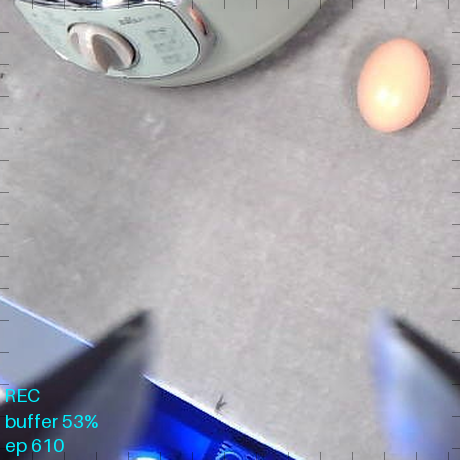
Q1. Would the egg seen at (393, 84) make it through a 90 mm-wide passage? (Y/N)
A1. Y

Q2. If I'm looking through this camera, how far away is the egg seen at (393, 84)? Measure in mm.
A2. 350 mm

